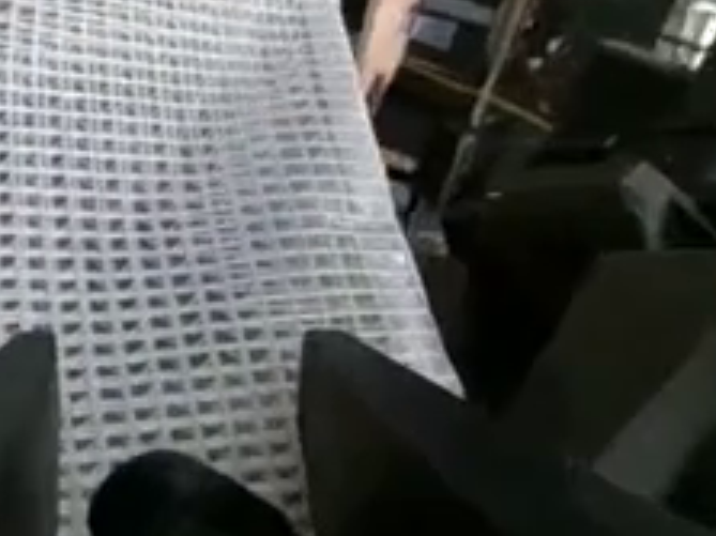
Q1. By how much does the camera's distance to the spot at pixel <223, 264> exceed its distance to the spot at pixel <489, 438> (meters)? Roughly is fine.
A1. 0.05 meters.

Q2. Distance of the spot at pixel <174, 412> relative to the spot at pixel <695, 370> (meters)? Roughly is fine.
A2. 0.06 meters.

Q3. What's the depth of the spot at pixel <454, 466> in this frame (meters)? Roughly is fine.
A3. 0.08 meters.

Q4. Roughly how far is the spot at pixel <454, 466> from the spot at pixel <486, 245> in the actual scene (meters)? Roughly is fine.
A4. 0.09 meters.

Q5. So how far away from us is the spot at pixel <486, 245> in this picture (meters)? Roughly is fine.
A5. 0.17 meters.

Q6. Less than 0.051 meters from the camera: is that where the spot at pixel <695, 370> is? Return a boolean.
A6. False

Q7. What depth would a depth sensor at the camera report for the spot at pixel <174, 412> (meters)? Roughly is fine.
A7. 0.12 meters.

